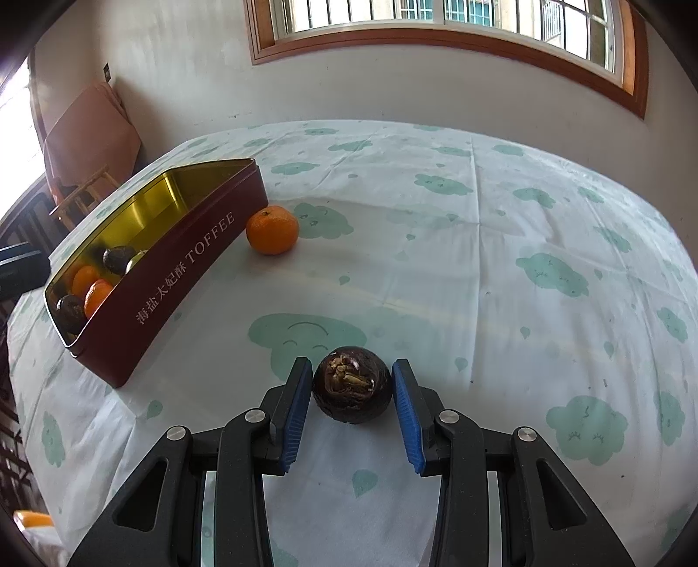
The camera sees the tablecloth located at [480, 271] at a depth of 17.6 centimetres.
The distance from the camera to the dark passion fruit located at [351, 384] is 10.7 centimetres.
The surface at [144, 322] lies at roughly 14.8 centimetres from the camera.
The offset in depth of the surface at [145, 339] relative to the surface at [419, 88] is -53.7 centimetres.
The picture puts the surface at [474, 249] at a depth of 19.2 centimetres.
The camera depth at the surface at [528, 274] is 17.0 centimetres.
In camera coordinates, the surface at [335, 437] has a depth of 11.4 centimetres.
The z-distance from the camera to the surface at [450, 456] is 6.0 centimetres.
